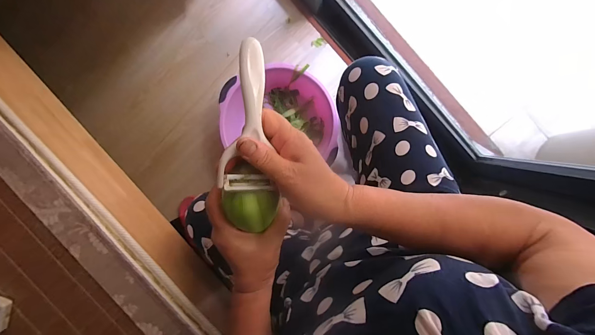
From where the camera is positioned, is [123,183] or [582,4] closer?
[123,183]

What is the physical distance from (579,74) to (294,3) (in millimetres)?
1029

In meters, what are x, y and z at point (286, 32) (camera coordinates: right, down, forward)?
(-0.034, -0.421, 0.852)

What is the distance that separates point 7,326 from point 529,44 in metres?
1.732

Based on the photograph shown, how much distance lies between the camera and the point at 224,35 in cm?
88.7

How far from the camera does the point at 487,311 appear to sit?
0.187m

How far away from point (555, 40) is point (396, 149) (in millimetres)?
1080

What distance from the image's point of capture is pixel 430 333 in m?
0.191

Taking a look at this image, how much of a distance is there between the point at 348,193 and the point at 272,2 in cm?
80.6

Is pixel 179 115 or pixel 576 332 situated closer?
pixel 576 332

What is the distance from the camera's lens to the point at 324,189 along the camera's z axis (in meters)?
0.254

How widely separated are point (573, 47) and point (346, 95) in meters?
1.058

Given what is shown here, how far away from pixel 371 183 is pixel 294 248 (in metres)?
0.181

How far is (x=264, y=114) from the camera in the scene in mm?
259

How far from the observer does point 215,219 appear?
0.302 metres

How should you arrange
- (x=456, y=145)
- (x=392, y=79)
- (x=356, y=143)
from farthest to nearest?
(x=456, y=145) → (x=356, y=143) → (x=392, y=79)

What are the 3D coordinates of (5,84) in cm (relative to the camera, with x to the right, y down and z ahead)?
(-56.1, -15.9, 52.4)

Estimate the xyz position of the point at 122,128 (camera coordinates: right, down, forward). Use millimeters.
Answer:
(-589, -131, 917)

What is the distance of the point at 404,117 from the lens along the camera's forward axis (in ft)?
1.426

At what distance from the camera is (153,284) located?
0.446m

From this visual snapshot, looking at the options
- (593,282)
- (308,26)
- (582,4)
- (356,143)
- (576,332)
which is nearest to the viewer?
(576,332)

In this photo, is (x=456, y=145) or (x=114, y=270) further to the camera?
(x=456, y=145)

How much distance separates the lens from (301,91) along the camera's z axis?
0.837 m
